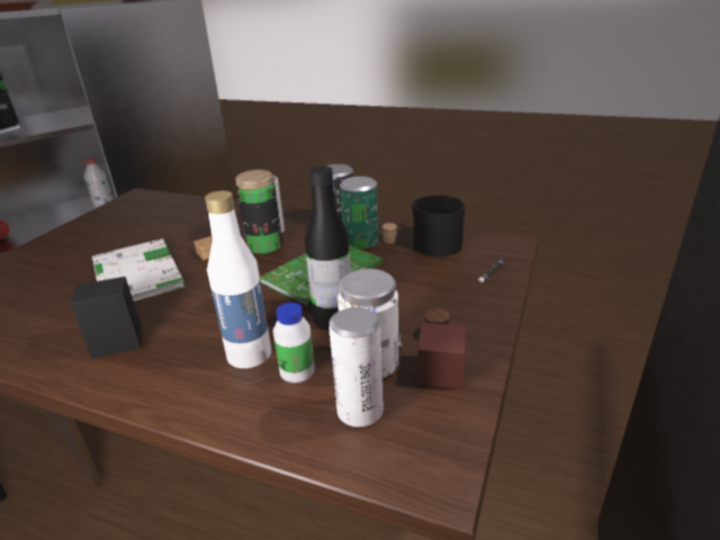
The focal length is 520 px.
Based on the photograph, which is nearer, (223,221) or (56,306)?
(223,221)

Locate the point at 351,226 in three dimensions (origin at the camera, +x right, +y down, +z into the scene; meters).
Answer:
(-0.015, -0.078, 0.929)

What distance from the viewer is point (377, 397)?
56.9 centimetres

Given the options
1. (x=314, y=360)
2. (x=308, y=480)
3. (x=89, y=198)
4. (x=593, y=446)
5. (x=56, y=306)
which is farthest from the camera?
(x=89, y=198)

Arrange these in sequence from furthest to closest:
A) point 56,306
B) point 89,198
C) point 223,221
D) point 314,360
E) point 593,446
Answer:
point 89,198, point 593,446, point 56,306, point 314,360, point 223,221

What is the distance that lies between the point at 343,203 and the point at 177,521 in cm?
97.3

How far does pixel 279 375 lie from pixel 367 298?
173 mm

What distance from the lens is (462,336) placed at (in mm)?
629

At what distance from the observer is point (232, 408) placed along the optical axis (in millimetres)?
618

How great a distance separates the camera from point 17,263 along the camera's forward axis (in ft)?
3.18

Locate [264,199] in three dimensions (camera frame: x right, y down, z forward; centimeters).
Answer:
(-16.6, -12.3, 90.2)

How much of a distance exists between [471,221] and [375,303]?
2307 millimetres

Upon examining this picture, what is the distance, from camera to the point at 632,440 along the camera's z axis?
1.02 meters

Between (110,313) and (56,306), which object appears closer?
(110,313)

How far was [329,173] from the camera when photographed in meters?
0.65

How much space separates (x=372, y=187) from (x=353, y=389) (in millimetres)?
445

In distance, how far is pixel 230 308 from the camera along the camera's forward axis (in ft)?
2.08

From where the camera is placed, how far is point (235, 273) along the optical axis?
61.3cm

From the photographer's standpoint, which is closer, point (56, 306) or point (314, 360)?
point (314, 360)

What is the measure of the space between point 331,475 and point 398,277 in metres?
0.40

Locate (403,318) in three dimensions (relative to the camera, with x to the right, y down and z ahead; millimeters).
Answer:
(64, 72, 760)

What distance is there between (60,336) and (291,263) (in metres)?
0.37

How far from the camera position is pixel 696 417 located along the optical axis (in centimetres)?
65.9
